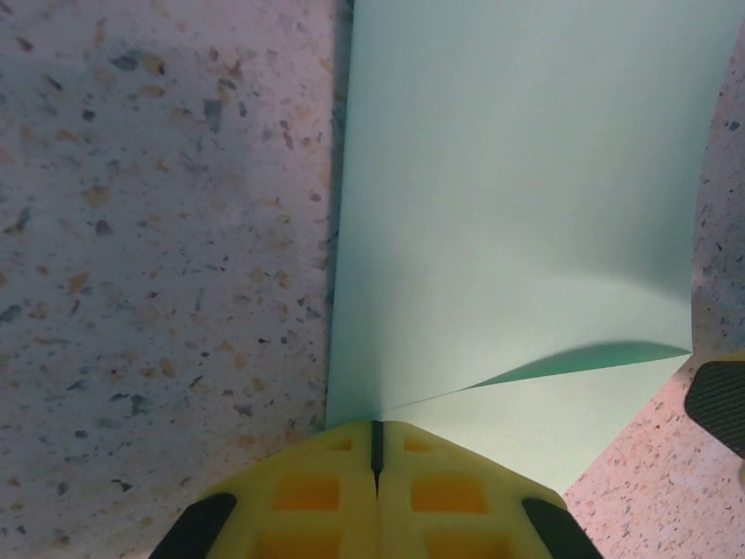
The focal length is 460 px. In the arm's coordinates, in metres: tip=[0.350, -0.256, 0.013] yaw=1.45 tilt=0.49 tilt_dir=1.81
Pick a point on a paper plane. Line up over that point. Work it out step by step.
Paper plane: at (512, 210)
Spot straight below the gripper: (373, 438)
Offset right in the image ≈ 0.031 m
Offset up in the image ≈ 0.046 m
Image right, in the arm's axes = (cos(yaw), sin(yaw)) = (cos(1.45), sin(1.45)) = (0.121, 0.993)
Image up, in the arm's axes = (-sin(yaw), cos(yaw)) = (-0.993, 0.121)
Move = offset right * image right + offset up * image up = 0.031 * (0.121, 0.993) + 0.046 * (-0.993, 0.121) = (-0.042, 0.036) m
New position = tip + move = (0.350, -0.256) + (-0.042, 0.036) = (0.308, -0.220) m
Distance to move = sqrt((-0.042)^2 + 0.036^2) = 0.055 m
Already lined up (within 0.02 m)? 0.055 >= 0.02, so no
